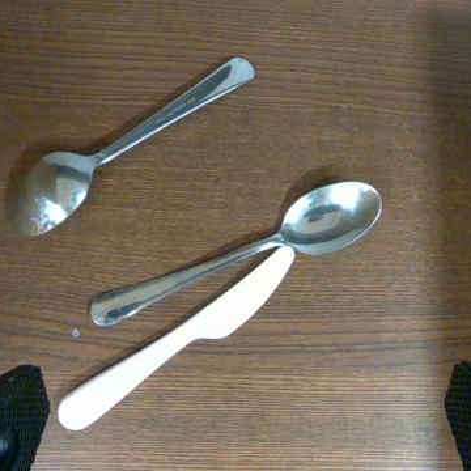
Prompt: How distant is the white knife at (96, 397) from the gripper fingertips? Measure in centimeters. Answer in JSON.
Response: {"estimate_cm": 19.9}

Prompt: need to line the fingers up with the metal handle at (232, 76), which way, left or right? Answer in JSON.
Response: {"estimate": "left"}

